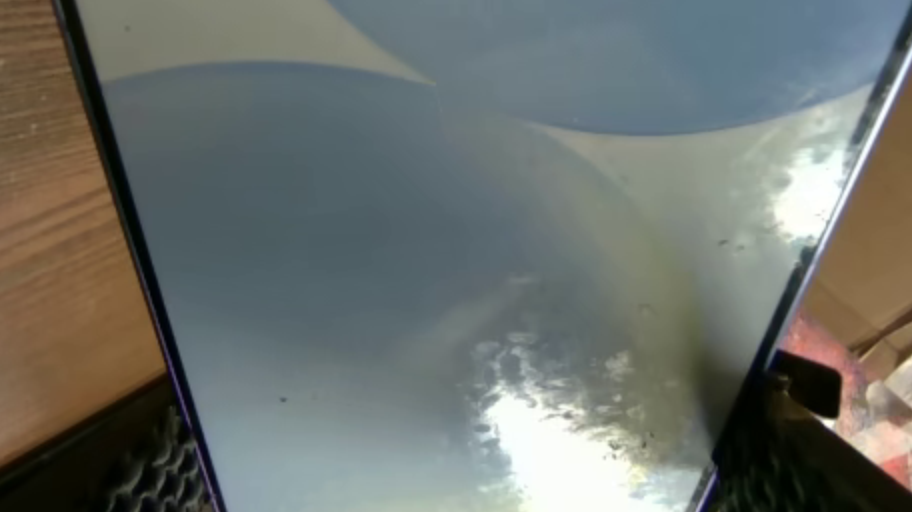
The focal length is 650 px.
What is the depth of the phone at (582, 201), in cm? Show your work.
Real size ~ 7.7 cm
Endpoints: (117, 201), (841, 201)
Size in the image = 841 - 117 = 724 px
Depth = focal length * real size / size in the image = 650 * 7.7 / 724 = 6.9 cm
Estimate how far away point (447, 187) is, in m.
0.07
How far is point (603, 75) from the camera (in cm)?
6.3
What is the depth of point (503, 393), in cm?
8.6
